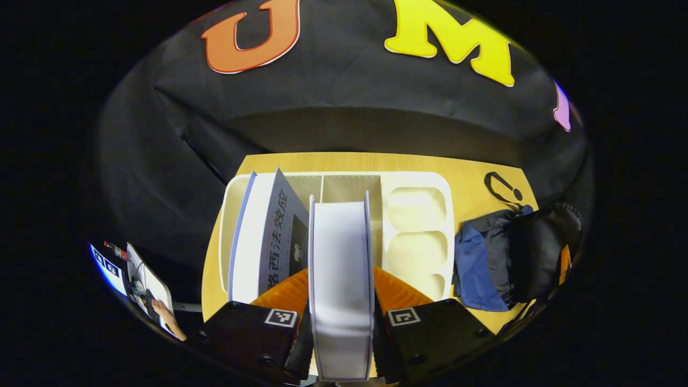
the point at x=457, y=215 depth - 385 mm.
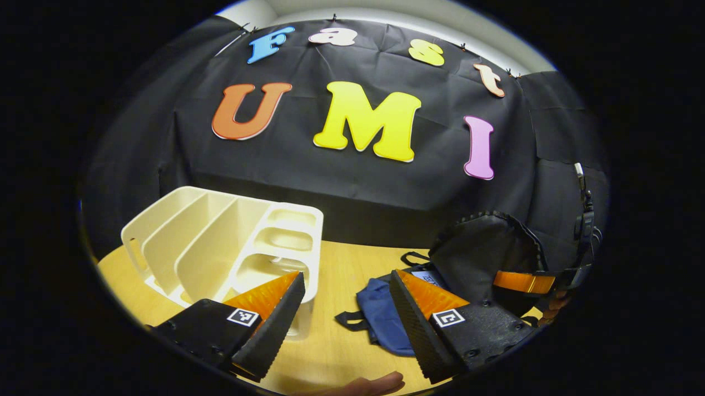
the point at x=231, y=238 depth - 290 mm.
